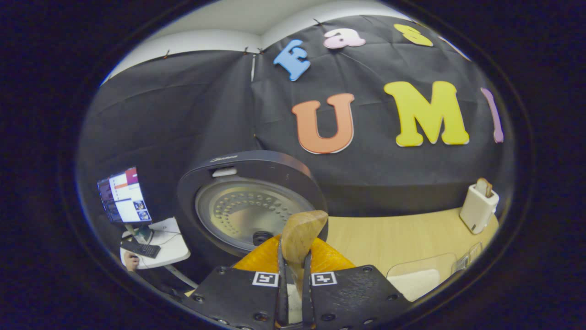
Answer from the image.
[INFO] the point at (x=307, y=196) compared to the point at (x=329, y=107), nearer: the point at (x=307, y=196)
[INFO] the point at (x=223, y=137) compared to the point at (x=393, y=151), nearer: the point at (x=393, y=151)
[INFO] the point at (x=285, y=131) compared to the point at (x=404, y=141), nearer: the point at (x=404, y=141)
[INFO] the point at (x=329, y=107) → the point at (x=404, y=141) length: 36.9 cm
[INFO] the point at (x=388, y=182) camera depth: 53.9 cm
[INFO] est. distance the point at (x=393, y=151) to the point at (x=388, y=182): 15.1 cm
